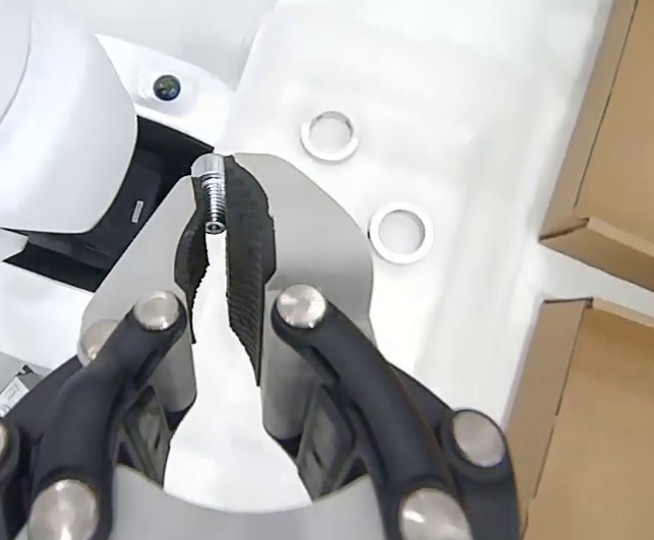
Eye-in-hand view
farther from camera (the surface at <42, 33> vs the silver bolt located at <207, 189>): the surface at <42, 33>
